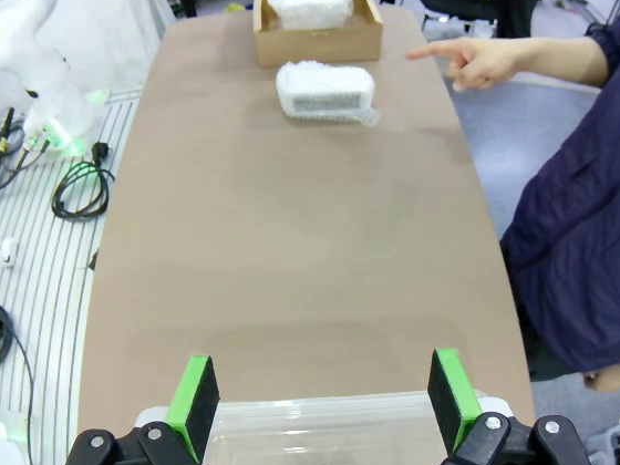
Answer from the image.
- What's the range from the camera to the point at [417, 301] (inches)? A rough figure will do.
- approx. 20in
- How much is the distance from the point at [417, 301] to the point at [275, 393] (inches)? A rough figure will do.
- approx. 8in
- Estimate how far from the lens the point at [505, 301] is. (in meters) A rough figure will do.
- approx. 0.50m
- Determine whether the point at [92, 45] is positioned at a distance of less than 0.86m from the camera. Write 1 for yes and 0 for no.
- 0
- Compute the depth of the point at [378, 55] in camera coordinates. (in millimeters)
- approx. 747mm
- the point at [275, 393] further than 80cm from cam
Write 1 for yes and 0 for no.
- 0
